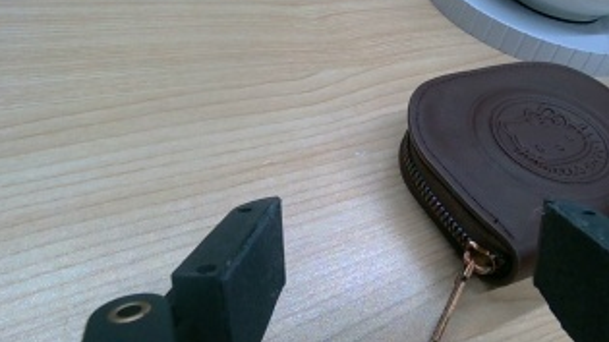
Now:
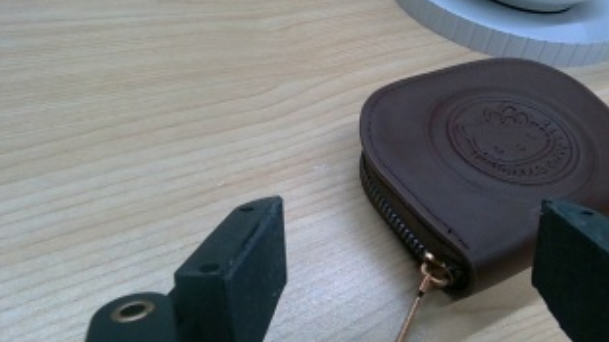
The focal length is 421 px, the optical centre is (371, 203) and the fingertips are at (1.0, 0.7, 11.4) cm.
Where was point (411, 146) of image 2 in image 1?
[456, 138]
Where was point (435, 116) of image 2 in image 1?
[479, 112]
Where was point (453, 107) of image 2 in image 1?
[495, 104]
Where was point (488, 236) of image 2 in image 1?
[531, 228]
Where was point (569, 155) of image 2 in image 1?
[605, 158]
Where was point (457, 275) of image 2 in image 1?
[500, 263]
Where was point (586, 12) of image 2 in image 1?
out of view
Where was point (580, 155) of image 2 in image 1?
out of view
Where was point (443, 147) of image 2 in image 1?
[487, 142]
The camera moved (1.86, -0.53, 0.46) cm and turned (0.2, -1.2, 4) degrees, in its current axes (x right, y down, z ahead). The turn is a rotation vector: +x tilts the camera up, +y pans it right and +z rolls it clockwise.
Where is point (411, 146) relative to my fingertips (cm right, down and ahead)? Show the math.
In image 1: (456, 138)
Lens distortion: small
Corrected for the turn = (456, 138) rotated by (-0.2, 1.2, -4) degrees = (460, 133)
Shift in x = 460 − 411 = 49 px
Pixels from centre = 460 − 371 = 89 px
Depth = (focal length × move right − pixels from centre × move ahead) / shift = (421 × 1.86 − 89 × 0.46) / 49 = (783.06 − 40.94) / 49 = 742.12 / 49 = 15.1 cm
Right of the camera = (x − centre x) × depth / focal length = (411 − 371) × 15.1 / 421 = 1.4 cm
Down from the camera = (y − centre y) × depth / focal length = (146 − 203) × 15.1 / 421 = -2.0 cm
From the fingertips = (right, down, depth) − fingertips = (1.4, -2.0, 15.1) − (1.0, 0.7, 11.4) = (0.4, -2.7, 3.7) cm
Between the fingers? no
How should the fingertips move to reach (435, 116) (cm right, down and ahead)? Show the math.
In image 1: (479, 112)
Lens distortion: small
Corrected for the turn = (479, 112) rotated by (-0.2, 1.2, -4) degrees = (482, 105)
Shift in x = 482 − 435 = 47 px
Pixels from centre = 482 − 371 = 111 px
Depth = (focal length × move right − pixels from centre × move ahead) / shift = (421 × 1.86 − 111 × 0.46) / 47 = (783.06 − 51.06) / 47 = 732 / 47 = 15.6 cm
Right of the camera = (x − centre x) × depth / focal length = (435 − 371) × 15.6 / 421 = 2.4 cm
Down from the camera = (y − centre y) × depth / focal length = (116 − 203) × 15.6 / 421 = -3.2 cm
From the fingertips = (right, down, depth) − fingertips = (2.4, -3.2, 15.6) − (1.0, 0.7, 11.4) = (1.4, -3.9, 4.2) cm
Between the fingers? no
